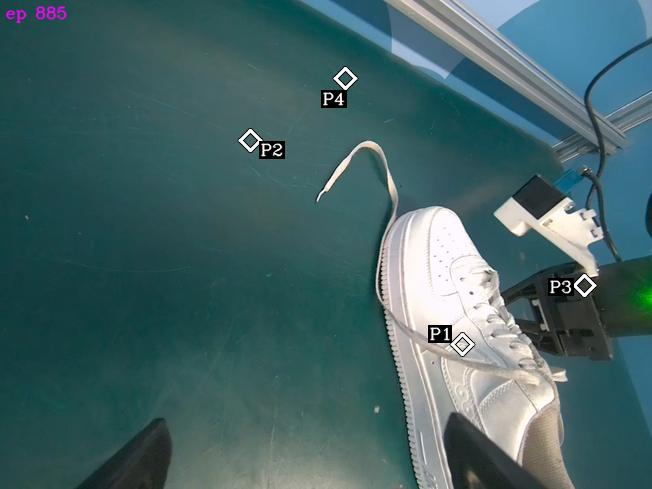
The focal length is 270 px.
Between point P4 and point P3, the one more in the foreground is point P3.
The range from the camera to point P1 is 9 inches.
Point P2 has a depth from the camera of 10 inches.
